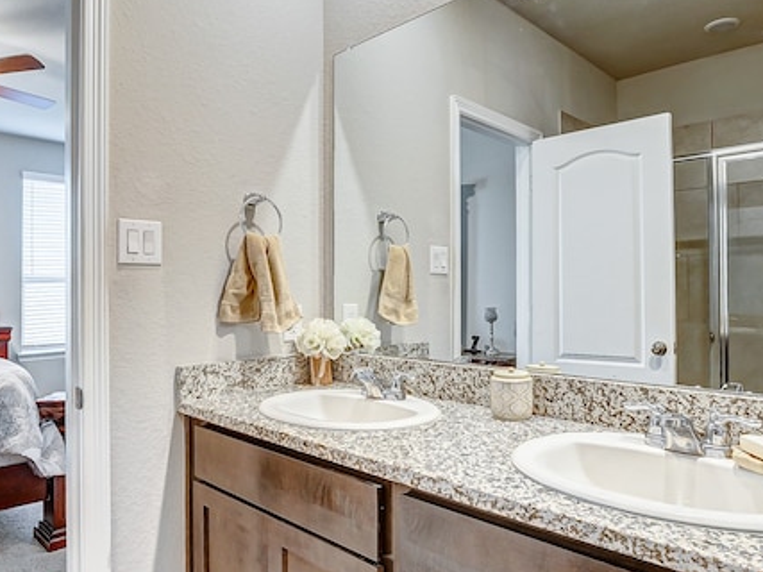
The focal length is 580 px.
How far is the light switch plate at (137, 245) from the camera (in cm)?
149.3
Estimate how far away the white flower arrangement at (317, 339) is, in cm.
179.1
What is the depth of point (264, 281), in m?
1.688
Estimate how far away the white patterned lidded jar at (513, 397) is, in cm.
133.3
